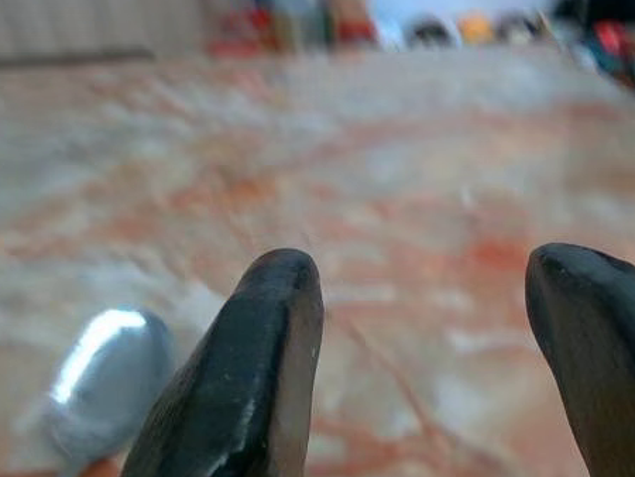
Distance between pixel (x=483, y=67) and pixel (x=511, y=367) please
(Unit: cm) Answer: 69.0 centimeters
Given pixel (x=511, y=367) and pixel (x=580, y=213), return the one farther from the camera. Answer: pixel (x=580, y=213)
Which has the larger distance to the camera, pixel (x=536, y=127) or pixel (x=373, y=253)? Answer: pixel (x=536, y=127)
Measure the straight-line distance from pixel (x=536, y=185) to pixel (x=536, y=127). (Unit: cm) Answer: 14.6 centimeters
the depth at pixel (x=536, y=185)? (Unit: cm) Answer: 38.3 centimeters
